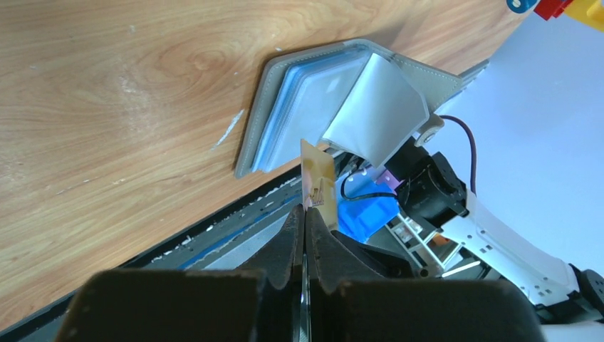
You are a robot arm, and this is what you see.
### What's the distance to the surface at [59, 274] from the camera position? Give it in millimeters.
182 mm

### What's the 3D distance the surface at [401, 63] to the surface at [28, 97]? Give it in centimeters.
18.7 cm

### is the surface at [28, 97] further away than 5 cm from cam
yes

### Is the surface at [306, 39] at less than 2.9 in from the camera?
no

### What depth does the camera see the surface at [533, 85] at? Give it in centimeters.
56.6 cm

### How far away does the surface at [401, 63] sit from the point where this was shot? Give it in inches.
7.8 in

